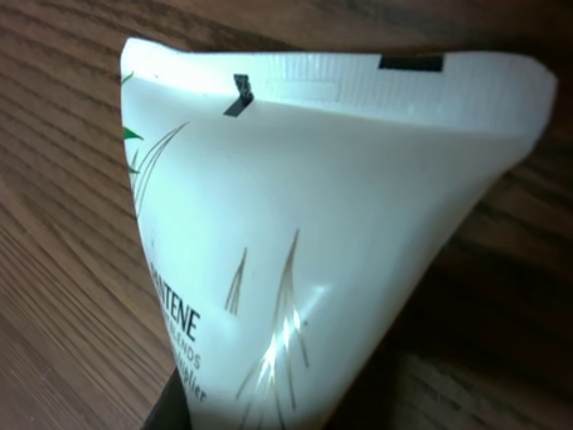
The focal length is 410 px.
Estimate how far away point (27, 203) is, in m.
0.16
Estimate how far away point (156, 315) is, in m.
0.14
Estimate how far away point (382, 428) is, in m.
0.10
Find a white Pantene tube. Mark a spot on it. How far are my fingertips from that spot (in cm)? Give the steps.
Where the fingertips would meet: pixel (237, 375), depth ≈ 9.5 cm
White Pantene tube: pixel (310, 184), depth ≈ 7.7 cm
Ahead = object depth − fingertip depth = 7.7 − 9.5 = -1.8 cm
Right of the fingertips ≈ 1.4 cm
Down from the fingertips ≈ -4.3 cm
Straight-line distance = √(ahead² + right² + down²) = √((-1.8)² + 1.4² + (-4.3)²) = 4.9 cm
